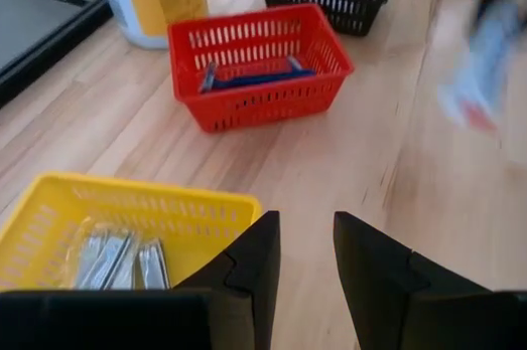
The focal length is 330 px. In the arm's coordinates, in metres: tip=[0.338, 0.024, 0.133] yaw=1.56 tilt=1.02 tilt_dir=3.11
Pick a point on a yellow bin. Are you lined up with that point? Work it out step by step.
Yellow bin: pixel (196, 218)
Where the gripper would land, going straight down: (289, 327)
Offset right in the image ≈ -0.064 m
Offset up in the image ≈ 0.060 m
Image right, in the arm's axes = (cos(yaw), sin(yaw)) = (cos(1.56), sin(1.56)) = (0.011, 1.000)
Image up, in the arm's axes = (-sin(yaw), cos(yaw)) = (-1.000, 0.011)
Move = offset right * image right + offset up * image up = -0.064 * (0.011, 1.000) + 0.060 * (-1.000, 0.011) = (-0.061, -0.063) m
Target = tip + move = (0.338, 0.024) + (-0.061, -0.063) = (0.277, -0.039) m
Distance to move = sqrt((-0.061)^2 + (-0.063)^2) = 0.088 m
Lined up (within 0.02 m)? 0.088 >= 0.02, so no
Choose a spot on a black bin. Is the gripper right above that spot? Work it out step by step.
Black bin: pixel (351, 9)
Where the gripper would land, going straight down: (289, 327)
Offset right in the image ≈ 0.075 m
Offset up in the image ≈ 0.324 m
Image right, in the arm's axes = (cos(yaw), sin(yaw)) = (cos(1.56), sin(1.56)) = (0.011, 1.000)
Image up, in the arm's axes = (-sin(yaw), cos(yaw)) = (-1.000, 0.011)
Move = offset right * image right + offset up * image up = 0.075 * (0.011, 1.000) + 0.324 * (-1.000, 0.011) = (-0.323, 0.079) m
Target = tip + move = (0.338, 0.024) + (-0.323, 0.079) = (0.015, 0.103) m
Distance to move = sqrt((-0.323)^2 + 0.079^2) = 0.333 m
Lined up (within 0.02 m)? 0.333 >= 0.02, so no
